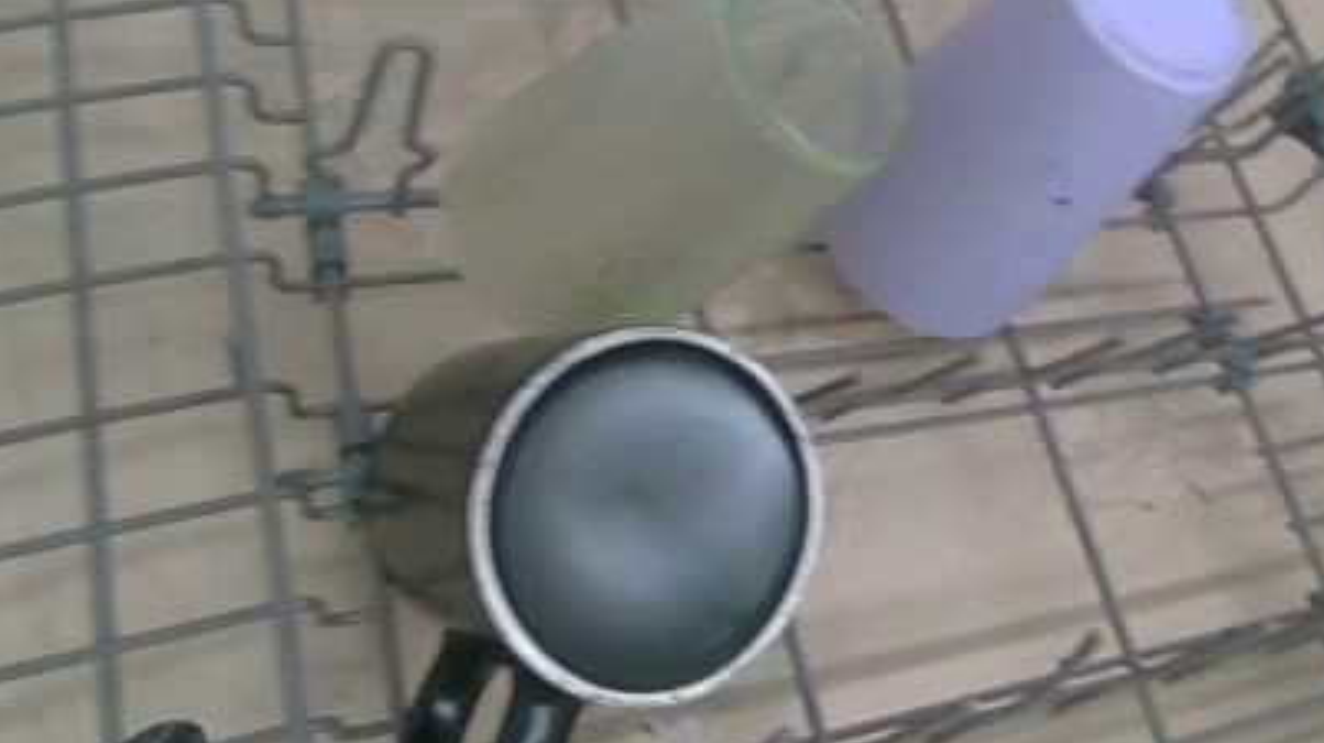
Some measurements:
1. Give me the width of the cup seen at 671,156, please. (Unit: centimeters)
Close to 6.7 centimeters.
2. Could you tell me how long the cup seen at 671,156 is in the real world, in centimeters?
I'd say 13.0 centimeters.
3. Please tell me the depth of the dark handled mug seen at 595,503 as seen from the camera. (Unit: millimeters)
Estimated at 266 millimeters.
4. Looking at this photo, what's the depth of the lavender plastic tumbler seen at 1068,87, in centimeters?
The lavender plastic tumbler seen at 1068,87 sits about 33.7 centimeters away.
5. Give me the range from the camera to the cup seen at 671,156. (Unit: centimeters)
30.4 centimeters.
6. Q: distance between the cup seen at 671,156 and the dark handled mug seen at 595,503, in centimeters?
About 8.6 centimeters, straight-line.
